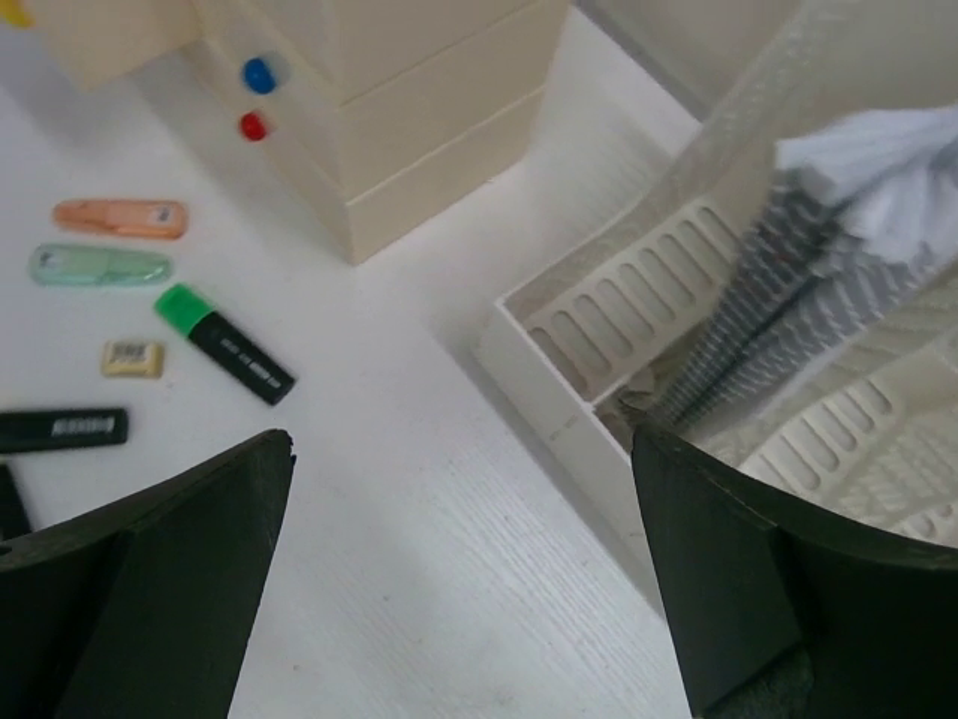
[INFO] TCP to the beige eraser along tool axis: 164 millimeters
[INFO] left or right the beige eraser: left
